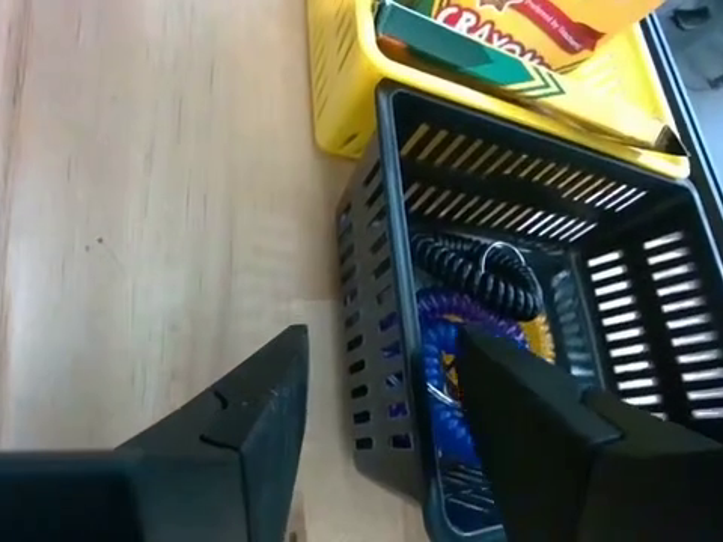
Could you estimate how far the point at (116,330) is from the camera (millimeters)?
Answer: about 124 mm
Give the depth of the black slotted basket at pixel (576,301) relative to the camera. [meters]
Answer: about 0.229 m
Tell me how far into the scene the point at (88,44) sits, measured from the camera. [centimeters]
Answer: about 14.4 cm
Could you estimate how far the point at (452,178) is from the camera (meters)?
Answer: about 0.180 m
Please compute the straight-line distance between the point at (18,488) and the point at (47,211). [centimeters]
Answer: about 11.1 cm
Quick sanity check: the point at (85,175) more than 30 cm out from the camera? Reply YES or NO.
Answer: NO
